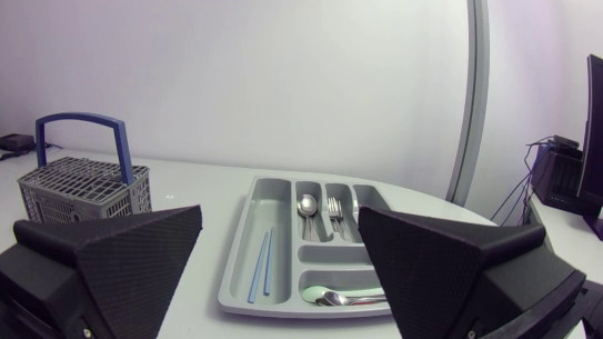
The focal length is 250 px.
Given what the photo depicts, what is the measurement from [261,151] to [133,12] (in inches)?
26.67

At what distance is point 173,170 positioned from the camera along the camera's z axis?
2.246ft

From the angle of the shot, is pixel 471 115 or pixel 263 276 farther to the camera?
pixel 471 115

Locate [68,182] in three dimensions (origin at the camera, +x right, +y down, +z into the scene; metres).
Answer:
(-0.334, 0.030, 0.248)

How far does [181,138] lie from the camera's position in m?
0.760

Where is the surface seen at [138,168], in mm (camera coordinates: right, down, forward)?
(-257, 3, 340)

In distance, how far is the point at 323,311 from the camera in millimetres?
248

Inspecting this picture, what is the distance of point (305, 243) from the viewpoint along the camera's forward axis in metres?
0.354

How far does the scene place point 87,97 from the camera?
0.665 metres

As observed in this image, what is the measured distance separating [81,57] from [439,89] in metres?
1.359

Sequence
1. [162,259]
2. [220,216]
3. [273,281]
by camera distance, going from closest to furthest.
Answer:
1. [162,259]
2. [273,281]
3. [220,216]

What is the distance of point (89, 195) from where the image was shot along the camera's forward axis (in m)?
0.237

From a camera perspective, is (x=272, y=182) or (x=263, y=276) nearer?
(x=263, y=276)

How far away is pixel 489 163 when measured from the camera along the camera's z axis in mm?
898

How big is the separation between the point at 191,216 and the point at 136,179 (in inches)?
11.51

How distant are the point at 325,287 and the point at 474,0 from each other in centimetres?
80.7

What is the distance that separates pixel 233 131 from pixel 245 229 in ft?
1.503

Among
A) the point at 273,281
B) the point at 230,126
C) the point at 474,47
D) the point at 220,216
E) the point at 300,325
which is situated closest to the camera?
the point at 300,325

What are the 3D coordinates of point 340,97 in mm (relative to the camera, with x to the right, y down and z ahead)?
(126, -228, 776)

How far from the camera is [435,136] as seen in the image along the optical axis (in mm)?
848

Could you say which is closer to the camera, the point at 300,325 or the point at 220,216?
the point at 300,325

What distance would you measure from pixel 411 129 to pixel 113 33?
1.122 meters

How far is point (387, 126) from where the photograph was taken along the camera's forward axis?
0.819 m
